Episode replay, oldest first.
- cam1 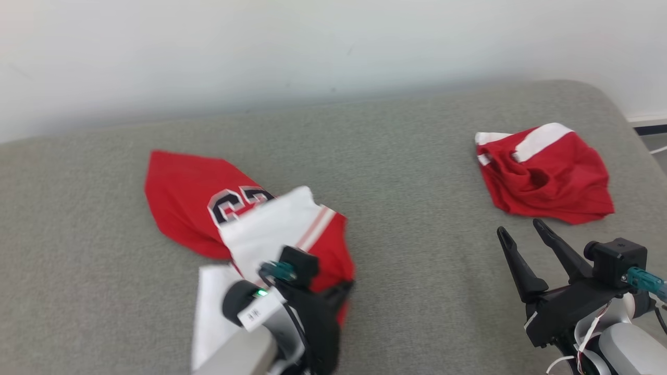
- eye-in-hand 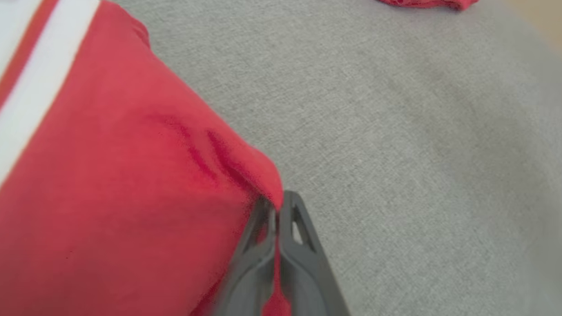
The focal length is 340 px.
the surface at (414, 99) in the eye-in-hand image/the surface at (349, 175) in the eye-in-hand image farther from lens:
The surface at (414, 99) in the eye-in-hand image
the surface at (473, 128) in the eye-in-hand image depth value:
251 millimetres
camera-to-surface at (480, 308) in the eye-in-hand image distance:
193 millimetres
